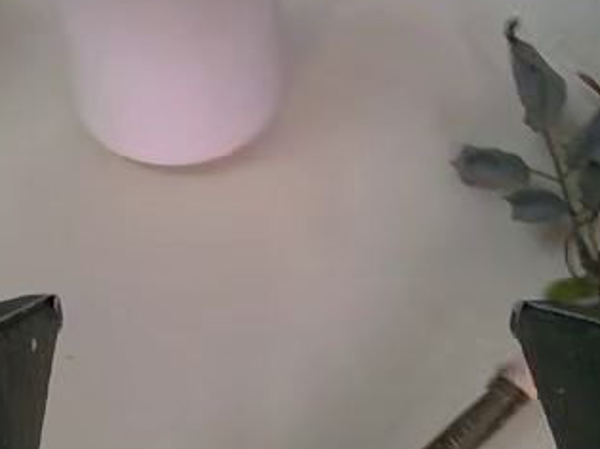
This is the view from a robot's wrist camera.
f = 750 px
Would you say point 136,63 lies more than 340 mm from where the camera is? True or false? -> False.
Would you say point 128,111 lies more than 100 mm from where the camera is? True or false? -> True.
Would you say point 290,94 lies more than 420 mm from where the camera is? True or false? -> False.
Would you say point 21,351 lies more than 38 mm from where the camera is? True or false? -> True.
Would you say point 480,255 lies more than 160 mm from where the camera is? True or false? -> True.
